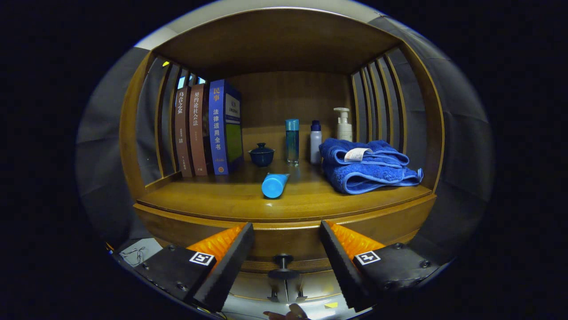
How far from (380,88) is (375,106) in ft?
0.238

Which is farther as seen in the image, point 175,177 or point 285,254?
point 175,177

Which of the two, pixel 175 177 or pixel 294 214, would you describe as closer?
pixel 294 214

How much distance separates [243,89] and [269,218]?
18.53 inches

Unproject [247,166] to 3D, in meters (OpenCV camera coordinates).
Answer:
(-0.111, 0.003, 0.392)

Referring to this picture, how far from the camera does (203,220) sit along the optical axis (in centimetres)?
14.1

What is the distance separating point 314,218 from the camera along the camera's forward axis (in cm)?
14.9

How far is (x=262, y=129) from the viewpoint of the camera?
457mm

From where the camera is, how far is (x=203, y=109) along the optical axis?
27.6cm

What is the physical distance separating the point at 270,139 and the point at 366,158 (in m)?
0.329

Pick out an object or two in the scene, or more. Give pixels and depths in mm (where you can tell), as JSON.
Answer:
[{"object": "wooden countertop", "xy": [222, 200], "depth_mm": 192}, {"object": "teal bottle", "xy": [292, 141], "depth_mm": 375}, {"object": "dark round drawer knob", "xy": [283, 262], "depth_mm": 134}, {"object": "blue tube", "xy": [274, 184], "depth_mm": 194}, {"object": "white bottle", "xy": [315, 142]}, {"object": "pump bottle", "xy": [343, 124], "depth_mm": 370}]

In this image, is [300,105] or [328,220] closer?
[328,220]

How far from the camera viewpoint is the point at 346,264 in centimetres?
6.2

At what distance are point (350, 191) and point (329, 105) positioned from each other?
37.3cm

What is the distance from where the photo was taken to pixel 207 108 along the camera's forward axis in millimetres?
289

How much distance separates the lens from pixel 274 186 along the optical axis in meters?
0.195

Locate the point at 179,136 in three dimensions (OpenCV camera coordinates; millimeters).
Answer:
(-259, -82, 271)

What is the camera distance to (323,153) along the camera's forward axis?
26.2cm
